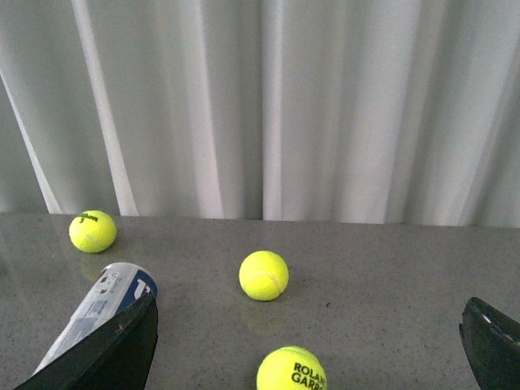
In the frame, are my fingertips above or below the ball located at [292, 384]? above
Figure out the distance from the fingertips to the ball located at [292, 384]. 25.8 centimeters
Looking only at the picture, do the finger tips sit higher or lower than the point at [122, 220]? lower
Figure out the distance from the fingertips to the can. 37.8 centimeters
